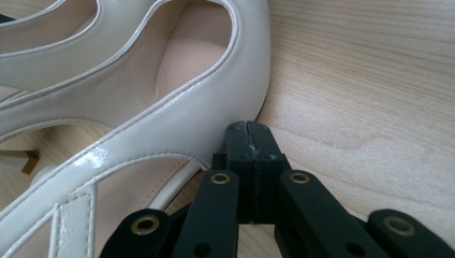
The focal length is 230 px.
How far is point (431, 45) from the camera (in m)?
0.108
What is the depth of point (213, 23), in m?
0.161
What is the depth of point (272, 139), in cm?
8.9
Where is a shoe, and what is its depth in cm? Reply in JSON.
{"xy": [197, 90], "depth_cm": 9.6}
